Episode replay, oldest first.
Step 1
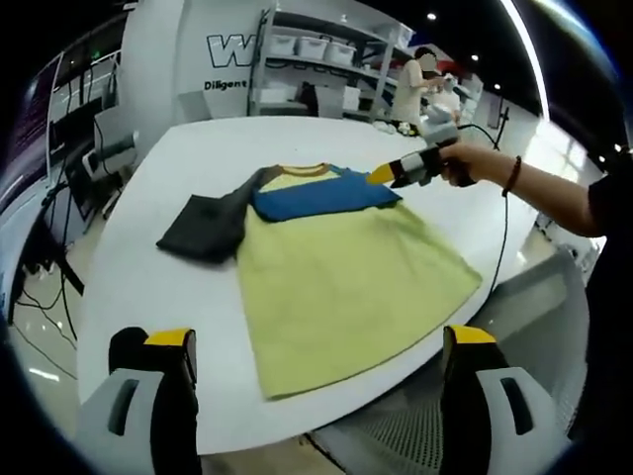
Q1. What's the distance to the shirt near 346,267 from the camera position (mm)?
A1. 274 mm.

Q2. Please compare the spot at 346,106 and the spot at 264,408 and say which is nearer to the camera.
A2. The spot at 264,408.

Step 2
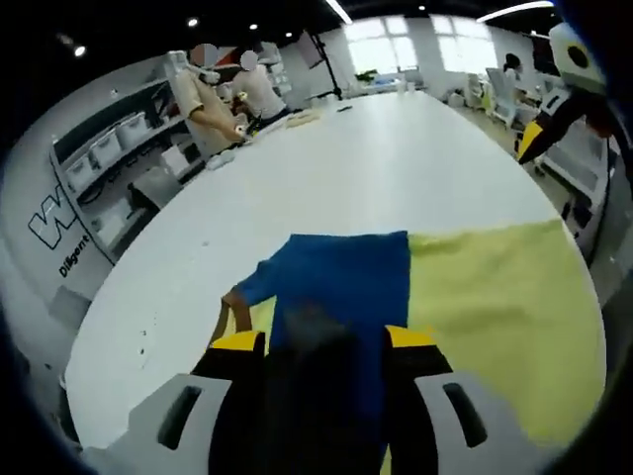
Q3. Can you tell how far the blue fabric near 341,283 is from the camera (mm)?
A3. 199 mm.

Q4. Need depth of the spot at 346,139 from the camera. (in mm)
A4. 556 mm.

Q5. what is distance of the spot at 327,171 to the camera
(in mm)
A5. 412 mm.

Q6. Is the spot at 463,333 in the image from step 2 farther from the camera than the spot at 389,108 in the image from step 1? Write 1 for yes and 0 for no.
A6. 0

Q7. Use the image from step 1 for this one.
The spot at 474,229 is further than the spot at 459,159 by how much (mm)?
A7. 163 mm.

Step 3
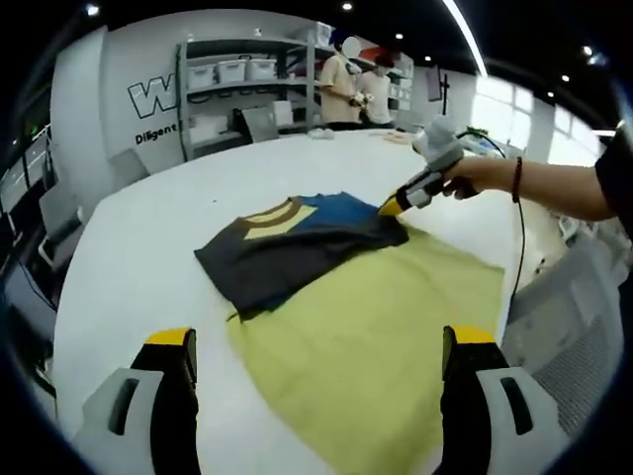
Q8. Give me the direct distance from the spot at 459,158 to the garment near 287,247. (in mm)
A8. 298 mm.

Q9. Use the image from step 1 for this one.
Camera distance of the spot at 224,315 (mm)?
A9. 196 mm.

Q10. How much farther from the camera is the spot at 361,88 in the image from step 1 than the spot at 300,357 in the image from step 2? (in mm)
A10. 2443 mm.

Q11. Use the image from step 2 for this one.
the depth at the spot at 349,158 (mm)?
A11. 433 mm.

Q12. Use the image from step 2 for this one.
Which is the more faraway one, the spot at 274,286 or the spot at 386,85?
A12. The spot at 386,85.

